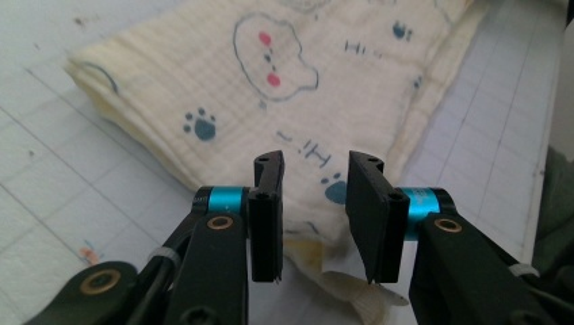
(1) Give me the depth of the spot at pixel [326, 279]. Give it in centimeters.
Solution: ~10.2 cm
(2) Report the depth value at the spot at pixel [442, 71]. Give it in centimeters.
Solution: ~20.1 cm
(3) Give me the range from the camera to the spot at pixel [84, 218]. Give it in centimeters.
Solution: ~11.0 cm
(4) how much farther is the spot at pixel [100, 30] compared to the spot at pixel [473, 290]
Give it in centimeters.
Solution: ~11.4 cm
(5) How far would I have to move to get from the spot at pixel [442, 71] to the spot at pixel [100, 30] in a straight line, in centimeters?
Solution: ~21.5 cm
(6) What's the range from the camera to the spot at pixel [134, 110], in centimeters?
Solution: ~10.3 cm
